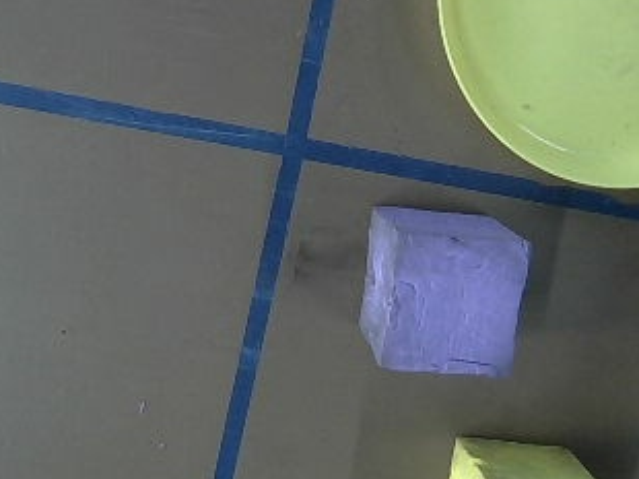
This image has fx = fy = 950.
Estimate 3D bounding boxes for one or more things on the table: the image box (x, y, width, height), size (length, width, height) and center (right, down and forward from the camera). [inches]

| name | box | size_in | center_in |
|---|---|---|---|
| purple cube | [361, 206, 169, 170] | [2.5, 2.4, 2.3] | [2.0, 0.8, 17.4] |

